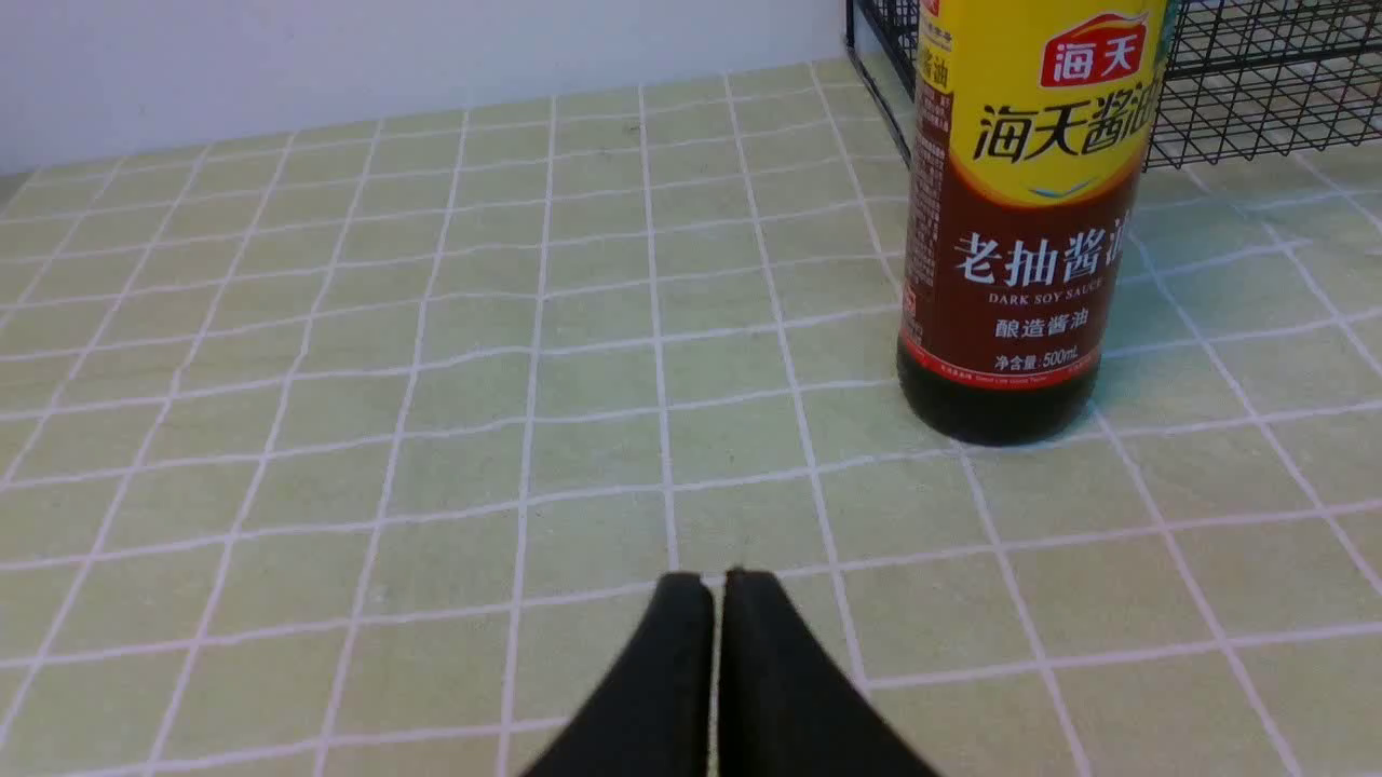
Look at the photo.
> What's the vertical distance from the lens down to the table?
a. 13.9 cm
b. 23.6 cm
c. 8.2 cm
b
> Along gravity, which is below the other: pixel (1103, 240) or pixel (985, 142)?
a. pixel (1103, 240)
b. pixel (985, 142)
a
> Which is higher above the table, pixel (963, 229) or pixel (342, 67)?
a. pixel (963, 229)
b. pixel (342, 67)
a
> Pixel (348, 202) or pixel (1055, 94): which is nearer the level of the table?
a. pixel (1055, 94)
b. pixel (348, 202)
b
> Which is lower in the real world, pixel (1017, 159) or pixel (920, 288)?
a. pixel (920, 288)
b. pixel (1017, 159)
a
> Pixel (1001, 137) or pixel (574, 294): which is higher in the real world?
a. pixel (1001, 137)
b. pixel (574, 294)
a
